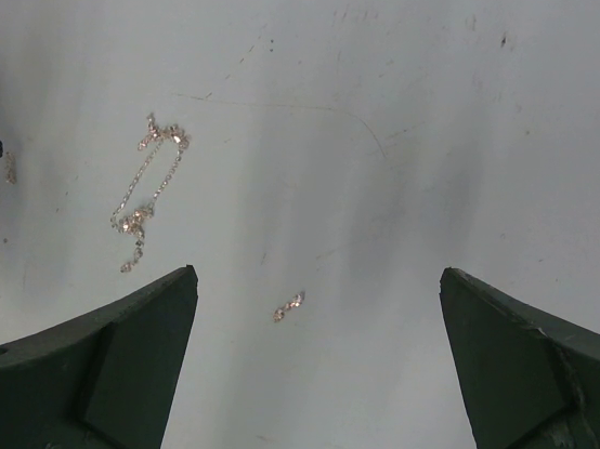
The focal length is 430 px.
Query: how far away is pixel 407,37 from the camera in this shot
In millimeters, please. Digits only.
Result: 276
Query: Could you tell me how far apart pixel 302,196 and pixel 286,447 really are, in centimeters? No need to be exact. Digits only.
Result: 17
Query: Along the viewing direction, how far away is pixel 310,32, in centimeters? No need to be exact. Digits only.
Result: 29
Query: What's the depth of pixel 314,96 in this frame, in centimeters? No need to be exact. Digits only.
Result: 29
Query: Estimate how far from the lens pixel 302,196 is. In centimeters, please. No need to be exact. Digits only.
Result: 29
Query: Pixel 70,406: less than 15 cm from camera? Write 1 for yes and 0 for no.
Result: 1
